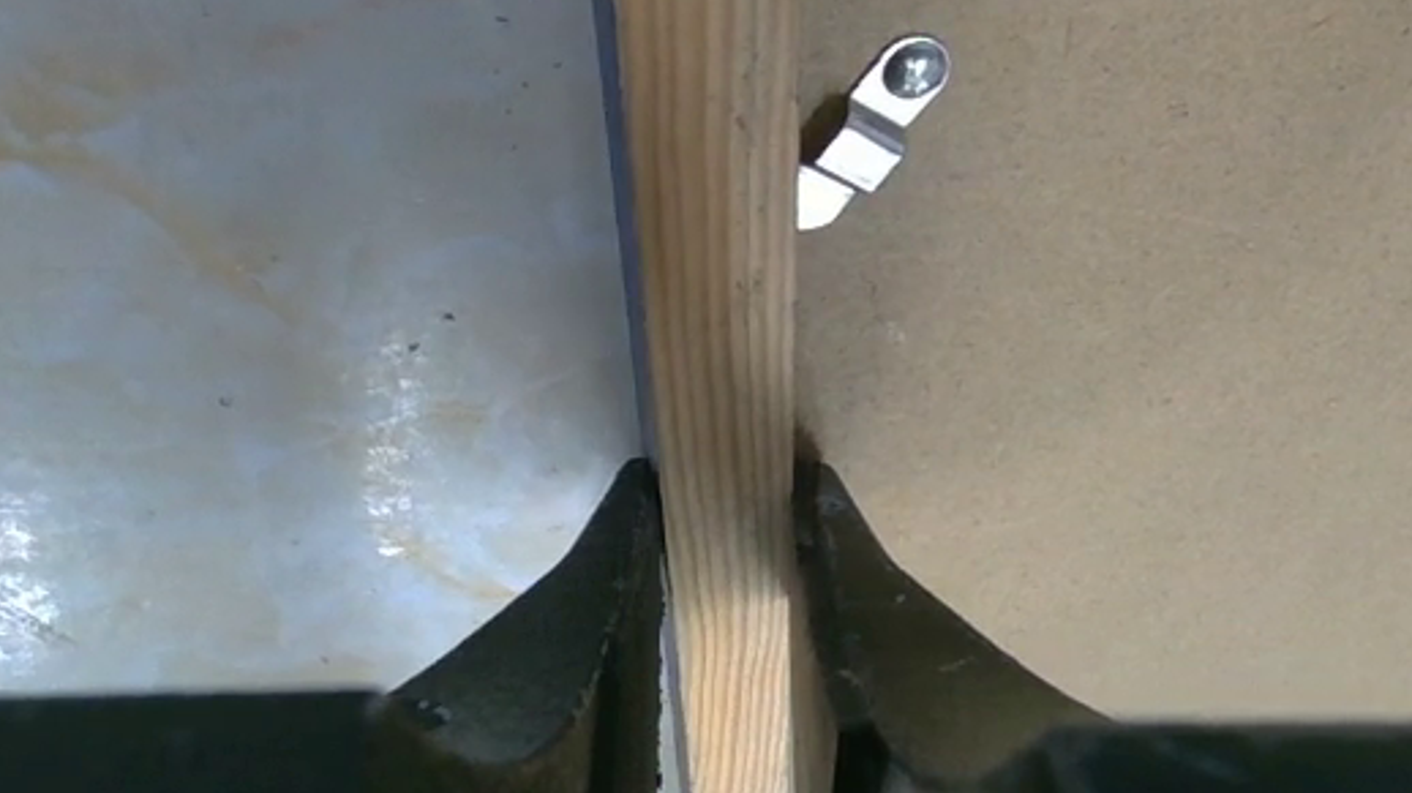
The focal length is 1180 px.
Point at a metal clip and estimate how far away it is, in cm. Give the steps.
Position in the image: (903, 80)
Edge pixels: (809, 228), (932, 38)
Size in the image = sqrt((932 - 809)**2 + (228 - 38)**2) = 226 px
True size ~ 2.4 cm
Depth = focal length * true size / size in the image = 1180 * 2.4 / 226 = 12.5 cm
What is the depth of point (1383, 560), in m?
0.203
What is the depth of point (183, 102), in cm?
10.8
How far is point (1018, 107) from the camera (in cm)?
12.6
